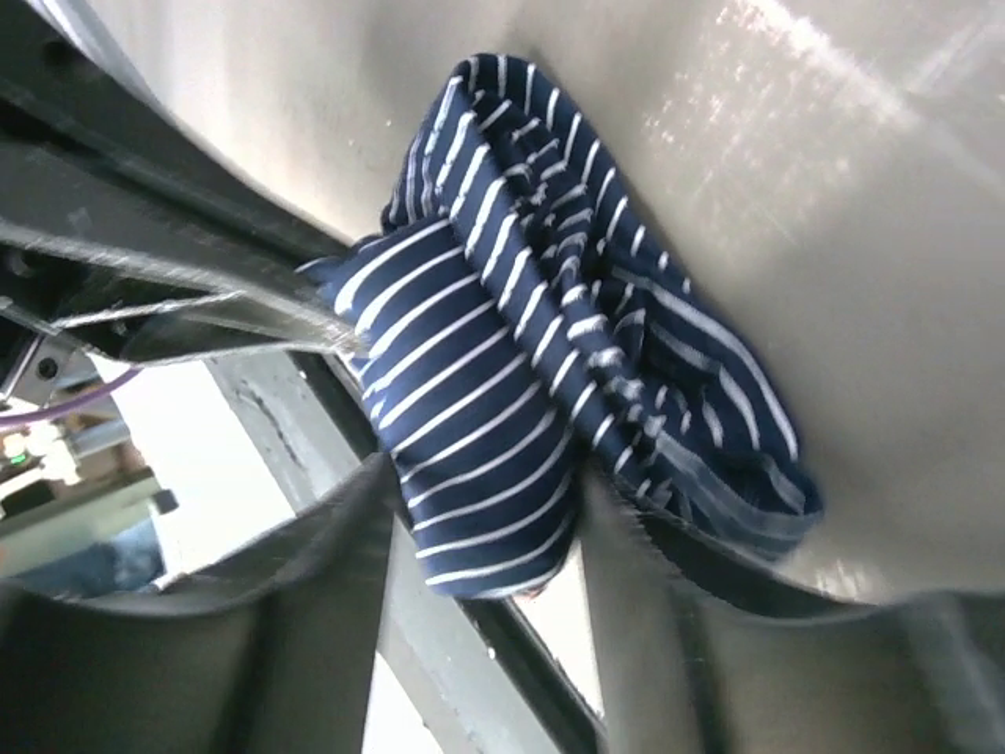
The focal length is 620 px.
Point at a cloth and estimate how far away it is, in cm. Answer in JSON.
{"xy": [539, 336], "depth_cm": 11.9}
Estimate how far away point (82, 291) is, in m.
0.146
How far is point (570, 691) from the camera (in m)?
0.227
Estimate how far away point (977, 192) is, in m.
0.081
